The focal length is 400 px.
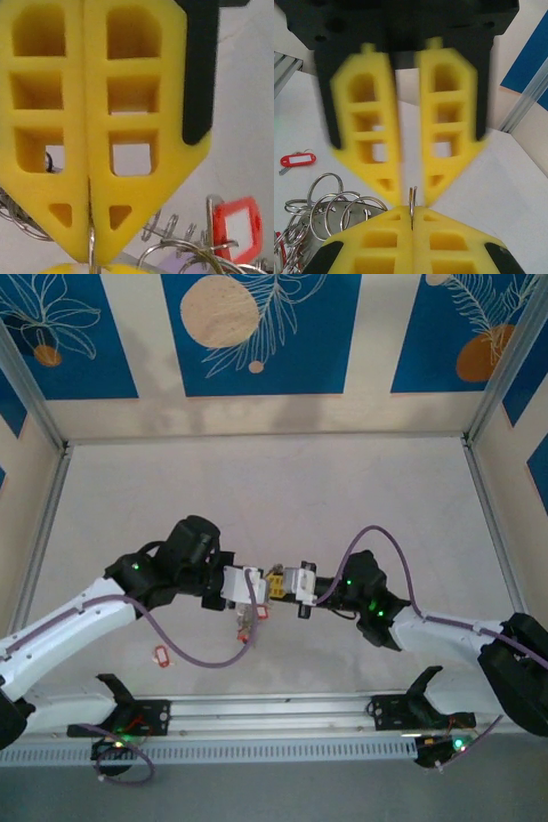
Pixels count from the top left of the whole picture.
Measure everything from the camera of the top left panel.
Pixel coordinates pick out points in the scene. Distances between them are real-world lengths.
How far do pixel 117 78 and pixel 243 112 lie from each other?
0.21m

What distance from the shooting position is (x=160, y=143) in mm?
82

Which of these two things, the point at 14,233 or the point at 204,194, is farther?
the point at 14,233

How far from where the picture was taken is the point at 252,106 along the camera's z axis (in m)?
0.28

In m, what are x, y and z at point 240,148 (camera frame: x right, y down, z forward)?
(0.068, 0.007, 0.276)

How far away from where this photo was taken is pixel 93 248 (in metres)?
0.09

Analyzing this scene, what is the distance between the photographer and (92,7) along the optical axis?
7.5 centimetres

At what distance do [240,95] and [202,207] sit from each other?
8.1cm

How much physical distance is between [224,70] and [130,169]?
98mm

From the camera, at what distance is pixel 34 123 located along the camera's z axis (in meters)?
0.08

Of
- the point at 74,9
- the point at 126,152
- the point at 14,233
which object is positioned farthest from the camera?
the point at 14,233

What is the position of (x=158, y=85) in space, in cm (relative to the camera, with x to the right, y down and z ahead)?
(0.4, -1.0, 8.2)

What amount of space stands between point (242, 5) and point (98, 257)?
0.09 metres

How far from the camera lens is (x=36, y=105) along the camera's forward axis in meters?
0.09

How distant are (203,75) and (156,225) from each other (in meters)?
0.21

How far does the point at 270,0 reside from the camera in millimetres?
291

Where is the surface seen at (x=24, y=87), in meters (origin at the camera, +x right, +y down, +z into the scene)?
(-0.025, -0.011, 0.084)

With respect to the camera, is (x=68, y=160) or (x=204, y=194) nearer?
(x=68, y=160)

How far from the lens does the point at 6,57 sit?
0.08m

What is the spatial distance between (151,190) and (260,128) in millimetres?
206

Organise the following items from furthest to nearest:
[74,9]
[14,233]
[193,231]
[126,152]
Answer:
[14,233], [126,152], [193,231], [74,9]

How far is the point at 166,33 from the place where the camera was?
0.08 metres

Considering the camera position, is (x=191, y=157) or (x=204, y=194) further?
(x=204, y=194)
